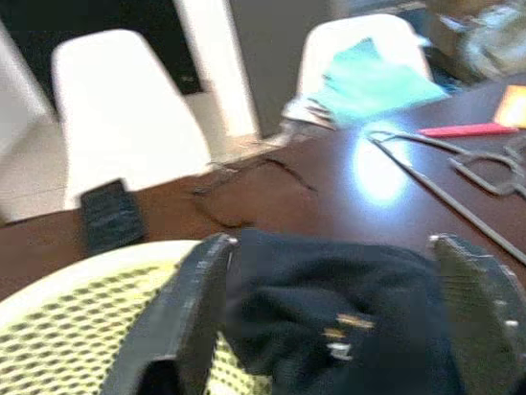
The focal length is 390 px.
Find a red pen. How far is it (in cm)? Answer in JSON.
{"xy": [491, 127], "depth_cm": 53.7}
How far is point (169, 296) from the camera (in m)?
0.08
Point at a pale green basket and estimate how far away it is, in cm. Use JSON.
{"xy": [63, 328], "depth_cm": 28.8}
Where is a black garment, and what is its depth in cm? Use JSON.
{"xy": [290, 290], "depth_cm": 22.8}
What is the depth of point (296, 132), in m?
0.86
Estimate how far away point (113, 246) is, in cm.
44.6
